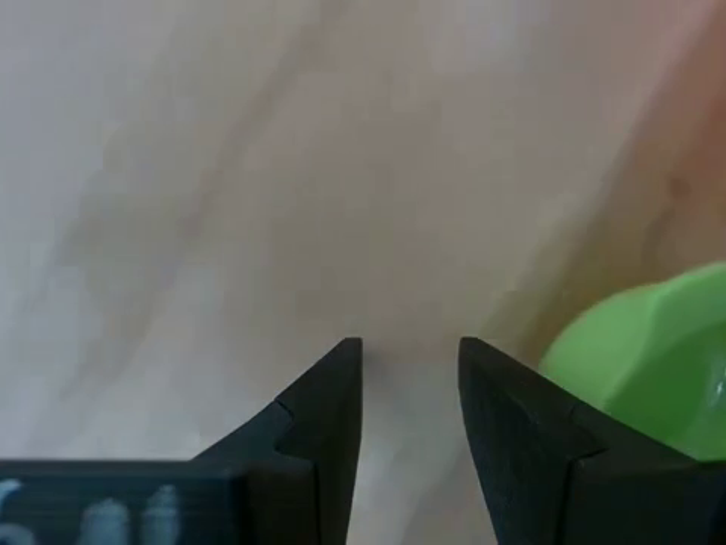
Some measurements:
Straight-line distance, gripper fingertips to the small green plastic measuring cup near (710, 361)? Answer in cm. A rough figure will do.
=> 6 cm in a straight line.
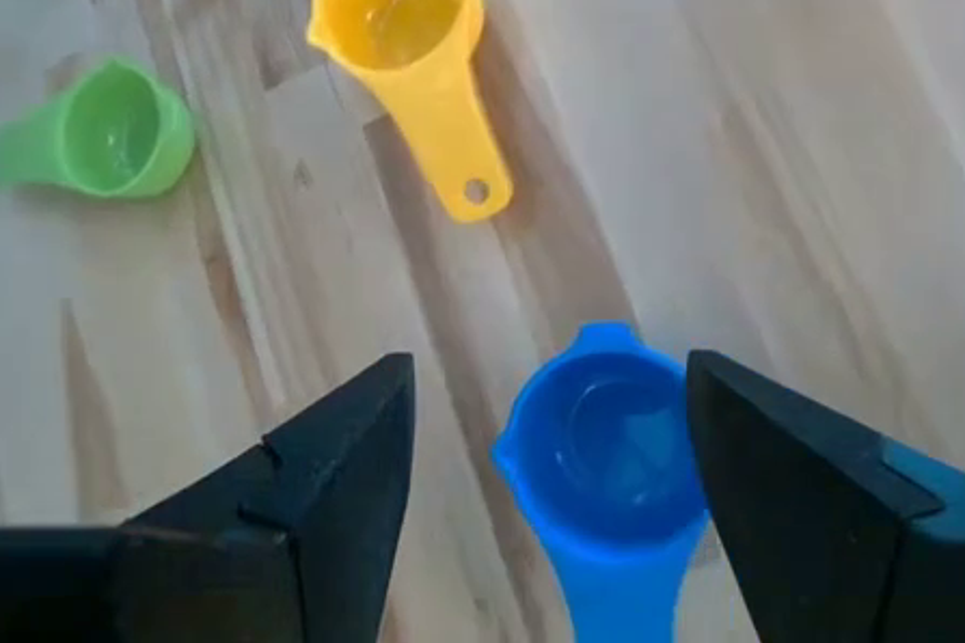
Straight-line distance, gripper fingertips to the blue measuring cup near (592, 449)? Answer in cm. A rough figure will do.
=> 19 cm in a straight line.
